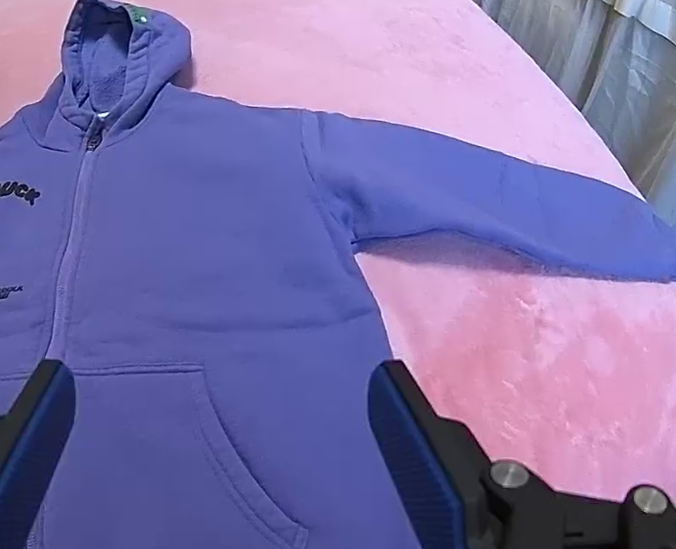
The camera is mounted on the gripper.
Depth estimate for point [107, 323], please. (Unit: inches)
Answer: 14.7 inches
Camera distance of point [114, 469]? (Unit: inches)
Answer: 11.9 inches
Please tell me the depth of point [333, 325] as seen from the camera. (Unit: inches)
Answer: 15.4 inches
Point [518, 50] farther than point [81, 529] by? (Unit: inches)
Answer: 17.1 inches
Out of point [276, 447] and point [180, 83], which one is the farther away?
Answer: Point [180, 83]
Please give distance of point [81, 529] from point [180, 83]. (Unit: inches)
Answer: 20.5 inches
